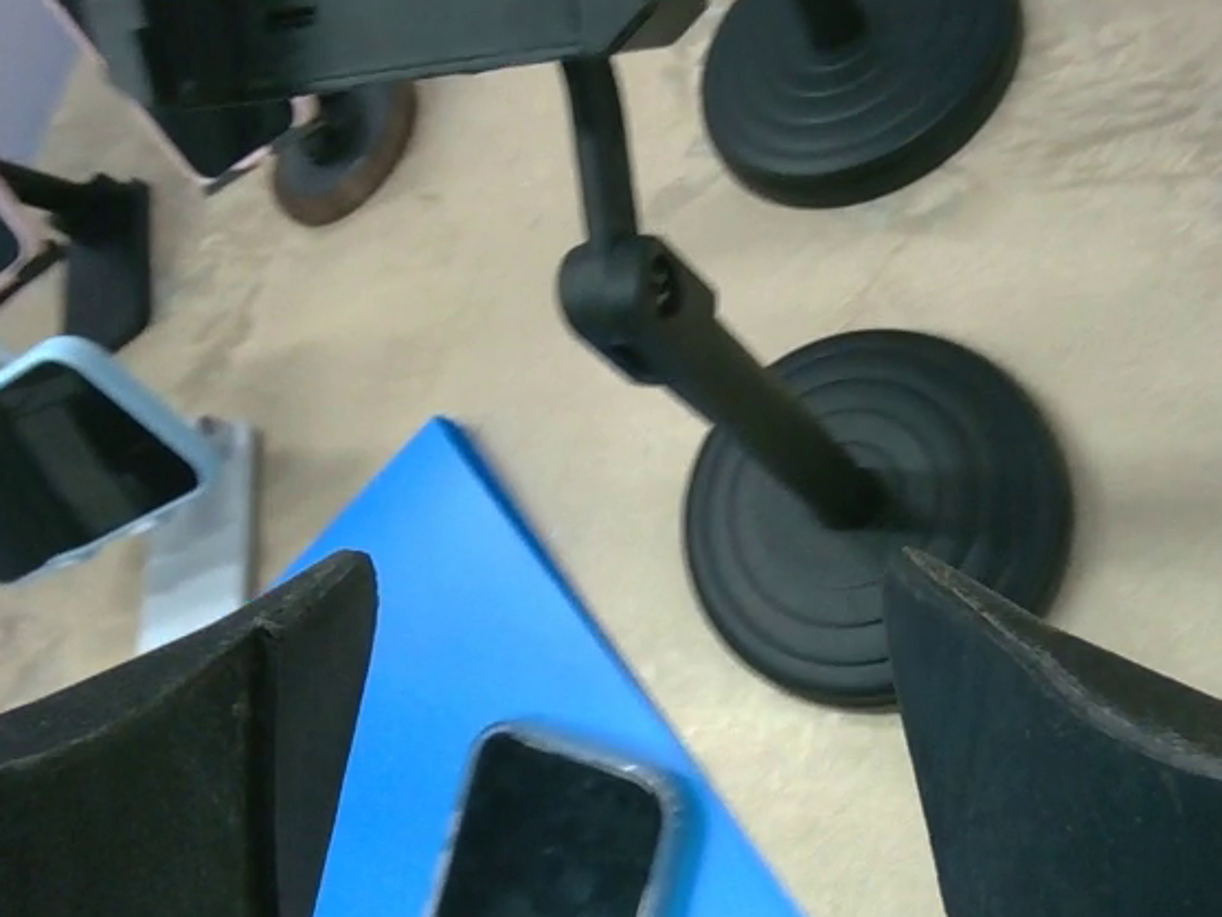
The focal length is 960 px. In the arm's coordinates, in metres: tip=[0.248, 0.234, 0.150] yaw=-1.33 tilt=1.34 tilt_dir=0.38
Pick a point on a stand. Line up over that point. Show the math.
Stand: pixel (863, 58)
Where the gripper would land: (899, 703)
Offset right in the image ≈ 0.019 m, after correcting for the viewing angle (in raw pixels, the point is left of the landing spot)
Offset up in the image ≈ 0.204 m
Image right, in the arm's axes = (cos(yaw), sin(yaw)) = (cos(-1.33), sin(-1.33)) = (0.238, -0.971)
Image up, in the arm's axes = (-sin(yaw), cos(yaw)) = (0.971, 0.238)
Move = offset right · image right + offset up · image up = 0.019 · (0.238, -0.971) + 0.204 · (0.971, 0.238) = (0.203, 0.030) m
New position = tip + move = (0.248, 0.234) + (0.203, 0.030) = (0.451, 0.264) m
Distance to move = √(0.203² + 0.030²) = 0.205 m
Lined up before the move (within 0.02 m)? 0.205 ≥ 0.02, so no
